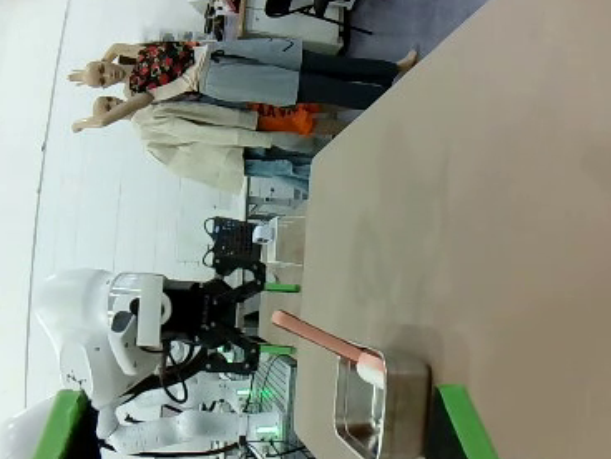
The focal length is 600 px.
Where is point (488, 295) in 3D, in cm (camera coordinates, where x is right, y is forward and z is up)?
(16.8, 52.9, -5.9)

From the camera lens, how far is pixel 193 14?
14.275 ft

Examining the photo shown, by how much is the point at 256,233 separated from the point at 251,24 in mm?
1768

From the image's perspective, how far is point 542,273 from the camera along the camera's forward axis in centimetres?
44.8

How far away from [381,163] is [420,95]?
0.15 metres

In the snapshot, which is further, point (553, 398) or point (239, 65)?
point (239, 65)

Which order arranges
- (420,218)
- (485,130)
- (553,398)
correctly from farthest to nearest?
(420,218) → (485,130) → (553,398)

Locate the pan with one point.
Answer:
[382,411]

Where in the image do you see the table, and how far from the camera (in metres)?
[605,165], 0.382 metres

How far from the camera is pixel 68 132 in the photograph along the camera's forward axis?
3.96 metres

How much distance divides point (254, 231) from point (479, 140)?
206.3cm

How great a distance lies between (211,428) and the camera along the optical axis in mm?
2181

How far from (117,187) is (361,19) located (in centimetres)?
203.6

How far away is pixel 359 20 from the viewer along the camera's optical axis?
394.9 cm

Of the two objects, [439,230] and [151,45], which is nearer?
[439,230]

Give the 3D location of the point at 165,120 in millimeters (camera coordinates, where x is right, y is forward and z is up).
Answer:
(-774, 3235, 606)

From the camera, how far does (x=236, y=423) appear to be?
223.4cm

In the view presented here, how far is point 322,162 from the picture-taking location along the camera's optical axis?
120.2cm

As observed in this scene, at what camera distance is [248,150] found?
3459 mm
